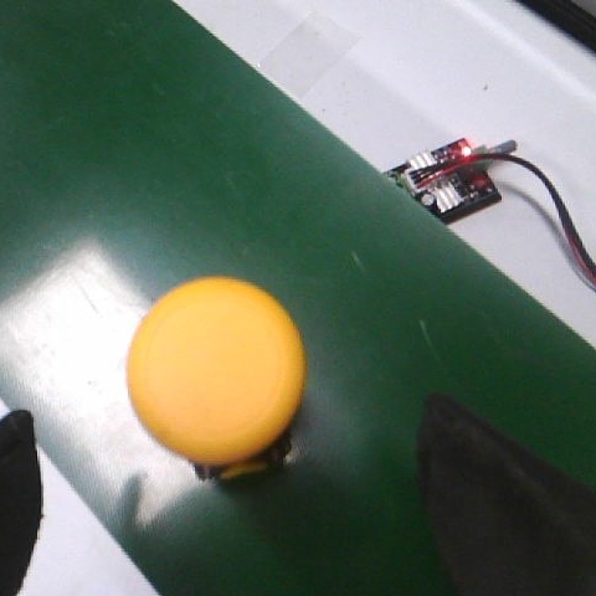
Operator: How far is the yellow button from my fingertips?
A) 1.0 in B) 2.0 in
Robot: A
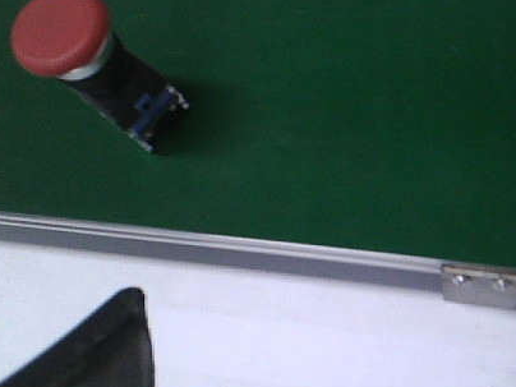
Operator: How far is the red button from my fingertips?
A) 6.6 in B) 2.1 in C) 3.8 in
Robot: A
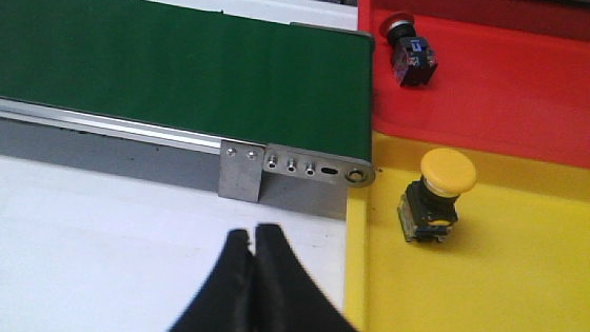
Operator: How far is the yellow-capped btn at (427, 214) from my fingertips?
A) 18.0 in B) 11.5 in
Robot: B
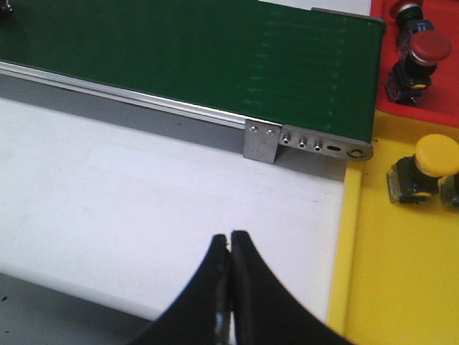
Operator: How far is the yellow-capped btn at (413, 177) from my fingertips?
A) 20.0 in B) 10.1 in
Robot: B
